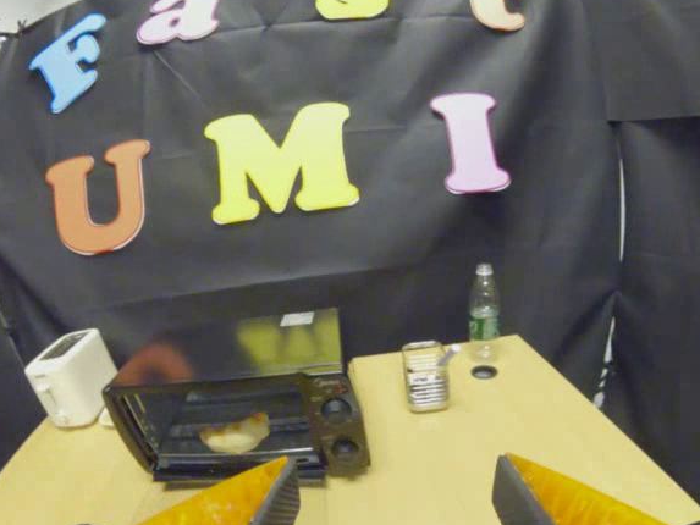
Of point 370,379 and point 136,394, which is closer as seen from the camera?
point 136,394

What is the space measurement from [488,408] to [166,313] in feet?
2.61

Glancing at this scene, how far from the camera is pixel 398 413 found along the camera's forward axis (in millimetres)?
611

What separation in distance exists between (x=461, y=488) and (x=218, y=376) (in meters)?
0.35

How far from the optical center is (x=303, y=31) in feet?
2.90

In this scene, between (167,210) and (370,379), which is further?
(167,210)

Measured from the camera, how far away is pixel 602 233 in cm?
97.3

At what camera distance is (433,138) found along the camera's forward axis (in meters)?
0.94

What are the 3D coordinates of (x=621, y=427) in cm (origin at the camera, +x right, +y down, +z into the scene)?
(88.1, 58.6, 93.5)

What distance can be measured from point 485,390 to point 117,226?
3.116ft

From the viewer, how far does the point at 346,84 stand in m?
0.93

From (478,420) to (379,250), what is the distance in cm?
53.7

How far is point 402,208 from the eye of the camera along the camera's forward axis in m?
0.96

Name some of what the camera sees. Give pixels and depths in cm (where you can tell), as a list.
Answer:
- food (235, 432): 49.9 cm
- metal mesh cup (426, 374)

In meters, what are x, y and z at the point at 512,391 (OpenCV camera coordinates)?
(0.291, 0.258, 0.622)

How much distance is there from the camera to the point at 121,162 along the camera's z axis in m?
0.85

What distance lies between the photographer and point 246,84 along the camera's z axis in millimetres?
896

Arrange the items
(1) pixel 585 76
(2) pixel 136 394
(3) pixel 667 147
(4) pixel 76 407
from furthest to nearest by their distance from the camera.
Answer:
(1) pixel 585 76 > (3) pixel 667 147 > (4) pixel 76 407 > (2) pixel 136 394
